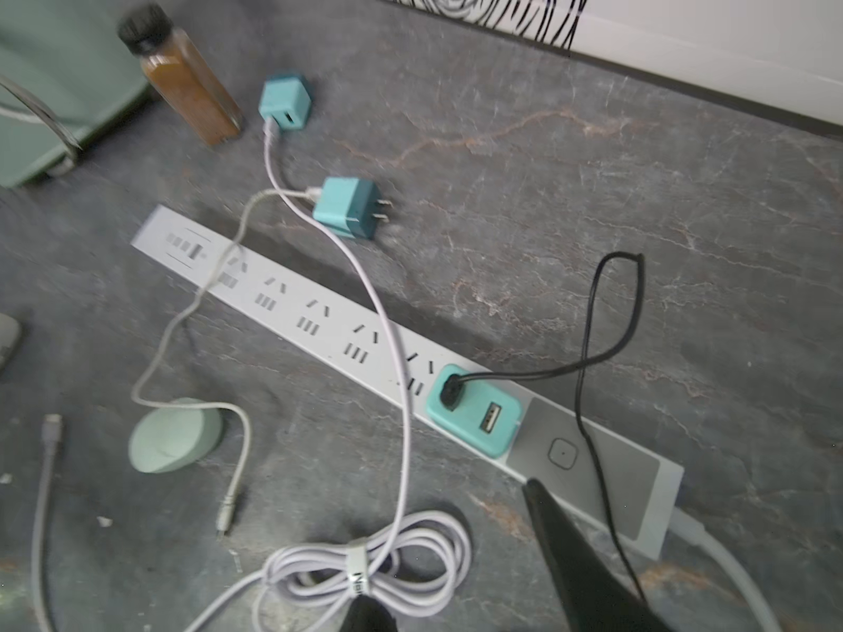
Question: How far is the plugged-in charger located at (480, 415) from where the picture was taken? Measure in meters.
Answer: 0.175

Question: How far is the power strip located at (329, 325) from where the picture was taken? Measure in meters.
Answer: 0.232

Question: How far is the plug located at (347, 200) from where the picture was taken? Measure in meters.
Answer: 0.237

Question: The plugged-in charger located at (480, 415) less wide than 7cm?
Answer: yes

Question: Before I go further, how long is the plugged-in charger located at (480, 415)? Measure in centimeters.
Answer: 4.5

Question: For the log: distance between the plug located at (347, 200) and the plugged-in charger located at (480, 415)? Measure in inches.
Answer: 6.1

